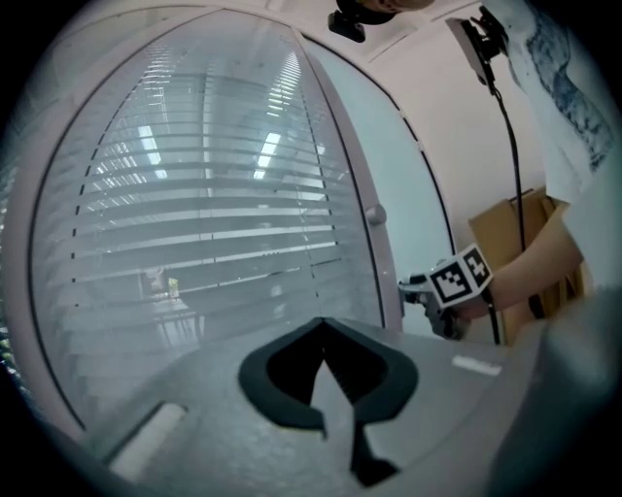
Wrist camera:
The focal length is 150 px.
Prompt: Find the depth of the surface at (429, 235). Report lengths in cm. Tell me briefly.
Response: Along the camera's viewing axis, the surface at (429, 235) is 77.2cm out.

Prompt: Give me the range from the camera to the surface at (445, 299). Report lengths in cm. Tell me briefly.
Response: Measured from the camera, the surface at (445, 299) is 17.1cm away.

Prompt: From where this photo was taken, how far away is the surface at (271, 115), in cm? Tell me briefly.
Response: From the lens, the surface at (271, 115) is about 15.3cm away.

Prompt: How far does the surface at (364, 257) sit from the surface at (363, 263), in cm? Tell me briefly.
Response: distance from the surface at (363, 263) to the surface at (364, 257) is roughly 0.8cm

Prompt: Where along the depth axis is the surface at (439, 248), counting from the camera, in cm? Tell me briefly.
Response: The estimated depth of the surface at (439, 248) from the camera is 70.8cm.

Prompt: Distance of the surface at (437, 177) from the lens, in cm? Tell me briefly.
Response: The surface at (437, 177) has a depth from the camera of 73.1cm.

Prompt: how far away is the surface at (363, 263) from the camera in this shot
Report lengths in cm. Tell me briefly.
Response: Seen from the camera, the surface at (363, 263) lies at a depth of 18.8cm.

